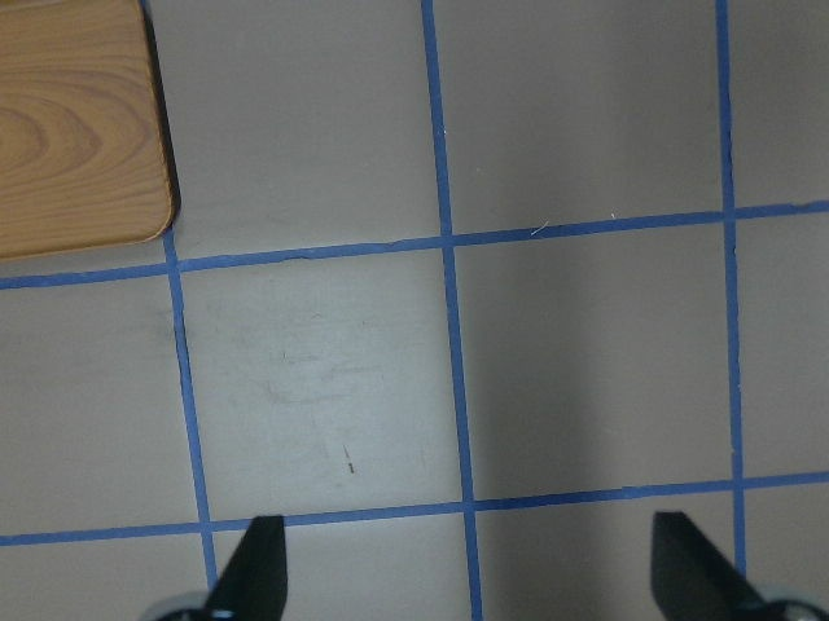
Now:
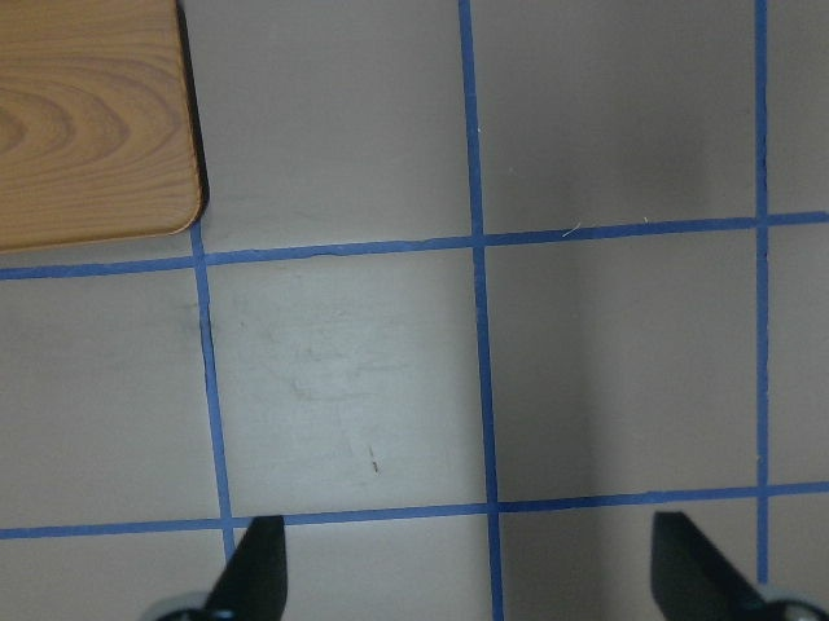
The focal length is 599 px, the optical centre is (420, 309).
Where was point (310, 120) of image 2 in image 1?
[278, 126]
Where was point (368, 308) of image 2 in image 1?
[340, 310]
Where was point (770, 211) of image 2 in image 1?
[737, 205]
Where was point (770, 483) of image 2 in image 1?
[744, 476]
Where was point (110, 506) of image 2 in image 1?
[91, 512]
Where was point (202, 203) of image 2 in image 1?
[174, 210]
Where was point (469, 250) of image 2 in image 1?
[438, 250]
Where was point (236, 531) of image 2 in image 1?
[215, 534]
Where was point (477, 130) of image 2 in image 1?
[443, 131]
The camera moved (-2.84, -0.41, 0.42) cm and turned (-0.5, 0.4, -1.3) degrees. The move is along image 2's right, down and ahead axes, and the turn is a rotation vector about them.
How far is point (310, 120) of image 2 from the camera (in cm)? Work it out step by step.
In image 1: (278, 126)
Lens distortion: small
With the camera's turn undone = (278, 126) rotated by (0.5, -0.4, 1.3) degrees = (277, 117)
Disparity in x = 277 - 310 = -33 px
Pixels from centre = 277 - 420 = -143 px
Depth = (focal length · move right - pixels from centre · move ahead) / disparity = (599 · (-2.84) - (-143) · 0.42) / (-33) = (-1701.16 - (-60.06)) / (-33) = -1641.1 / (-33) = 49.7 cm
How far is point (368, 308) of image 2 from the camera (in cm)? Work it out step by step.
In image 1: (340, 310)
Lens distortion: small
With the camera's turn undone = (340, 310) rotated by (0.5, -0.4, 1.3) degrees = (336, 303)
Disparity in x = 336 - 368 = -32 px
Pixels from centre = 336 - 420 = -84 px
Depth = (focal length · move right - pixels from centre · move ahead) / disparity = (599 · (-2.84) - (-84) · 0.42) / (-32) = (-1701.16 - (-35.28)) / (-32) = -1665.88 / (-32) = 52.1 cm
